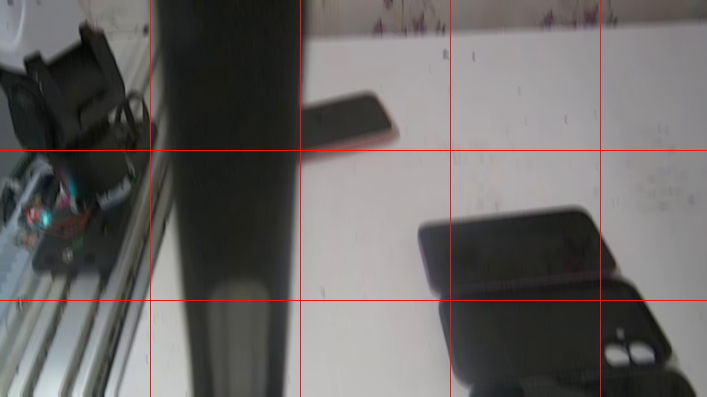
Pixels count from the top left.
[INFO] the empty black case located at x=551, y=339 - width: 7 centimeters
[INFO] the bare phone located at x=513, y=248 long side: 15 centimeters
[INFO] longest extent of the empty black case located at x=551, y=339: 15 centimeters
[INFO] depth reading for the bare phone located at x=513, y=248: 42 centimeters
